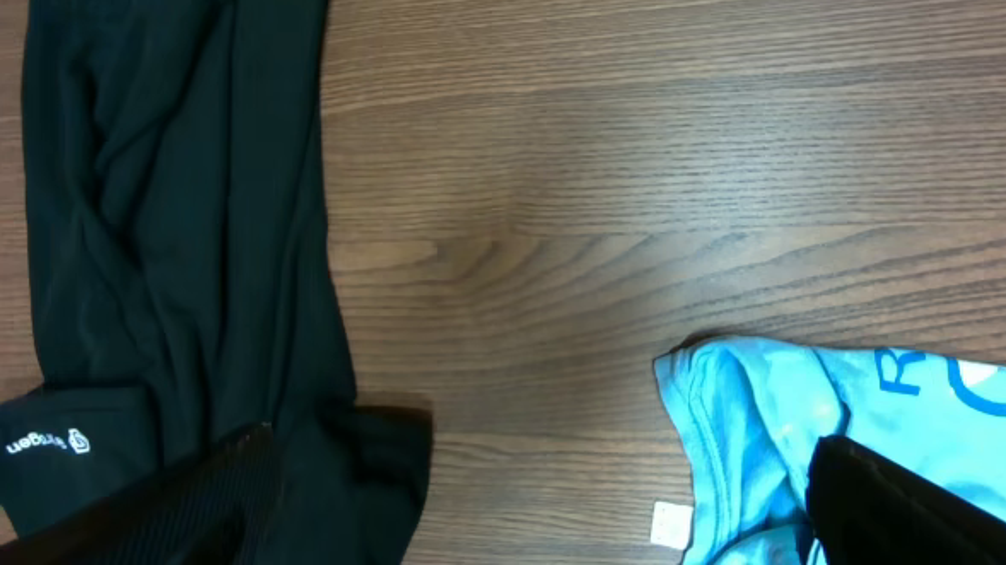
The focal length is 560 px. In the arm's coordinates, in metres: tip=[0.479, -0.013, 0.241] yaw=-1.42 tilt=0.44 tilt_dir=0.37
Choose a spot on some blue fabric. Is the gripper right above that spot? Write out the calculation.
Blue fabric: at (981, 425)
Where the gripper would land: (588, 305)
Gap right in the image: about 0.224 m
Gap up in the image: about -0.063 m
Image right, in the arm's axes = (cos(yaw), sin(yaw)) = (cos(-1.42), sin(-1.42)) = (0.150, -0.989)
Image up, in the arm's axes = (-sin(yaw), cos(yaw)) = (0.989, 0.150)
Move = gap right * image right + gap up * image up = 0.224 * (0.150, -0.989) + (-0.063) * (0.989, 0.150) = (-0.029, -0.231) m
Target = tip + move = (0.479, -0.013) + (-0.029, -0.231) = (0.450, -0.244) m
Distance to move = sqrt((-0.029)^2 + (-0.231)^2) = 0.233 m
Lined up (within 0.02 m)? 0.233 >= 0.02, so no
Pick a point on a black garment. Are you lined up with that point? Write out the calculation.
Black garment: at (192, 335)
Where the gripper would land: (588, 305)
Gap right in the image: about -0.253 m
Gap up in the image: about -0.023 m
Image right, in the arm's axes = (cos(yaw), sin(yaw)) = (cos(-1.42), sin(-1.42)) = (0.150, -0.989)
Image up, in the arm's axes = (-sin(yaw), cos(yaw)) = (0.989, 0.150)
Move = gap right * image right + gap up * image up = -0.253 * (0.150, -0.989) + (-0.023) * (0.989, 0.150) = (-0.061, 0.247) m
Target = tip + move = (0.479, -0.013) + (-0.061, 0.247) = (0.418, 0.234) m
Distance to move = sqrt((-0.061)^2 + 0.247^2) = 0.254 m
Lined up (within 0.02 m)? 0.254 >= 0.02, so no
